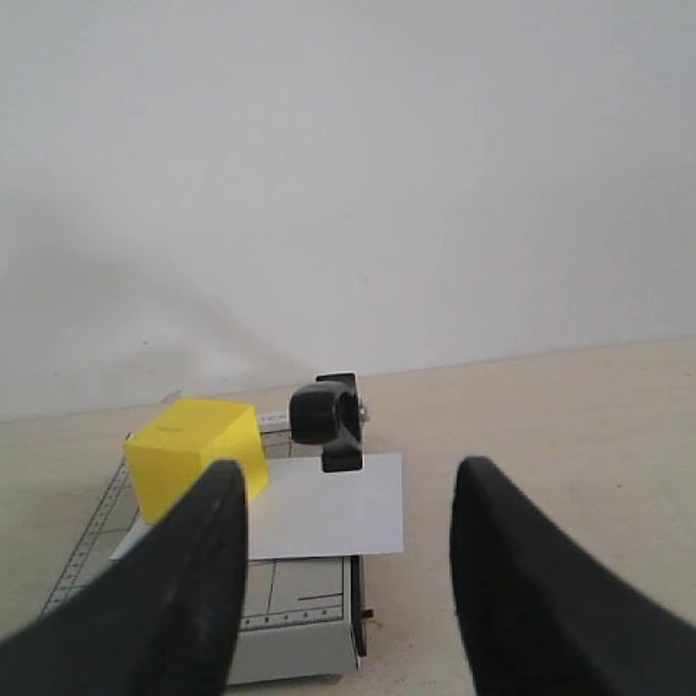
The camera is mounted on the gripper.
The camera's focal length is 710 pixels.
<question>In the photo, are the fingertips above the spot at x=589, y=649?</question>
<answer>yes</answer>
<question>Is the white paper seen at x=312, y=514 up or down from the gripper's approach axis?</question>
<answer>down</answer>
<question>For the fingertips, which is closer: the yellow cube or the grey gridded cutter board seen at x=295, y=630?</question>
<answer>grey gridded cutter board</answer>
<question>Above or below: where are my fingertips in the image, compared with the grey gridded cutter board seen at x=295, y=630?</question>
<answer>above</answer>
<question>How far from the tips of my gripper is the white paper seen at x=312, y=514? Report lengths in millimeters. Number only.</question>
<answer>350</answer>
